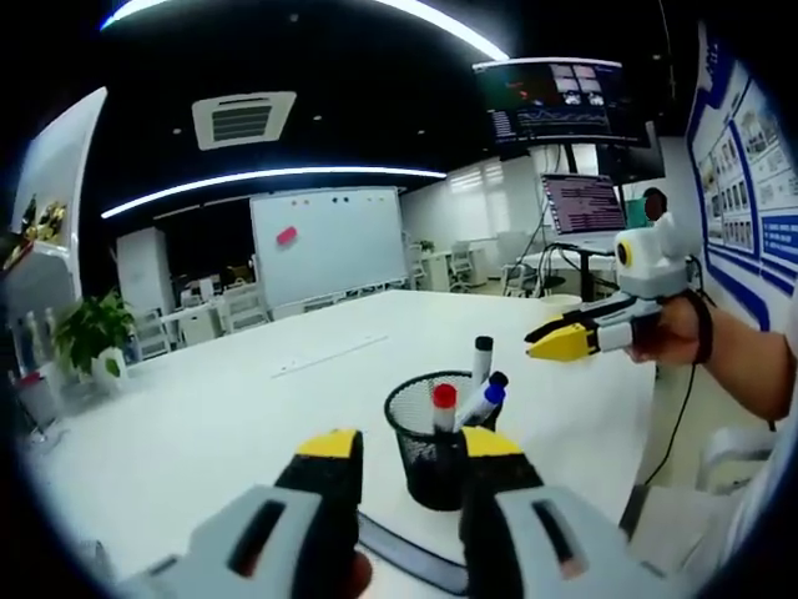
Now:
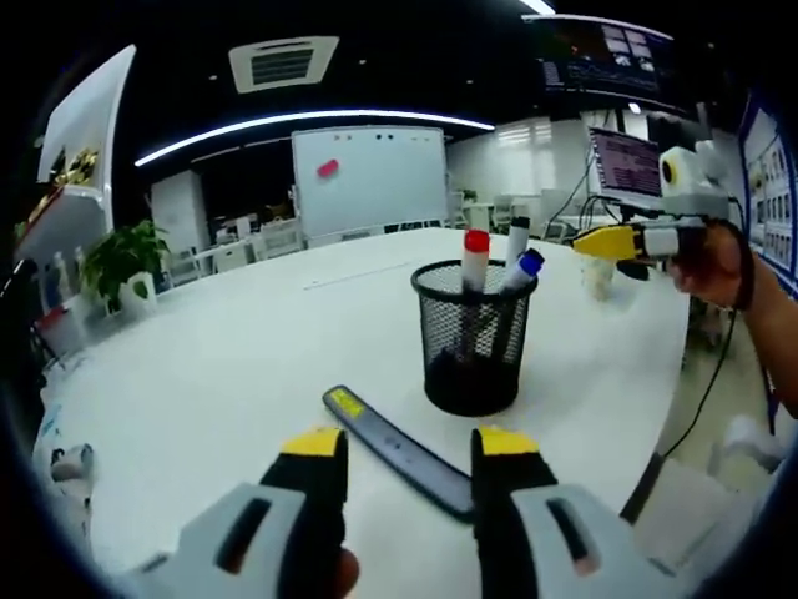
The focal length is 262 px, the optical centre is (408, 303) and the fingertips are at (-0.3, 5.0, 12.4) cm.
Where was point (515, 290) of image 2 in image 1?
[482, 418]
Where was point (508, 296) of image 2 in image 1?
[476, 423]
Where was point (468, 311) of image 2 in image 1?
[441, 444]
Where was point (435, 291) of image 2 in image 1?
[410, 432]
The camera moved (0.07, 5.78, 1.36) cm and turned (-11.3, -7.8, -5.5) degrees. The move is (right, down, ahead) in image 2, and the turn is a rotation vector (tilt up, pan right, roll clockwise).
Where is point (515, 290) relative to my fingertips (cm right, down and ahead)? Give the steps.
Match in image 1: (482, 418)
Lens distortion: too large to triangulate
Depth ≈ 14.2 cm
Right of the camera ≈ 6.2 cm
Down from the camera ≈ -0.8 cm
Offset = (right, down, depth) - fingertips = (6.2, -0.8, 14.2) - (-0.3, 5.0, 12.4) = (6.5, -5.8, 1.8) cm
Would closing now pinch that exact spot? no
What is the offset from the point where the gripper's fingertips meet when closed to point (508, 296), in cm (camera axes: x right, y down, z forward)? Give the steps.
Match in image 1: (476, 423)
Lens distortion: too large to triangulate
Depth ≈ 13.9 cm
Right of the camera ≈ 5.6 cm
Down from the camera ≈ -0.4 cm
Offset = (right, down, depth) - fingertips = (5.6, -0.4, 13.9) - (-0.3, 5.0, 12.4) = (5.9, -5.4, 1.5) cm
Would closing now pinch that exact spot? no
